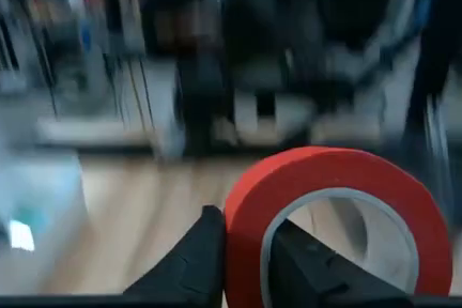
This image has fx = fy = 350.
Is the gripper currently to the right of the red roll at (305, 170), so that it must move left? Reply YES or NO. NO
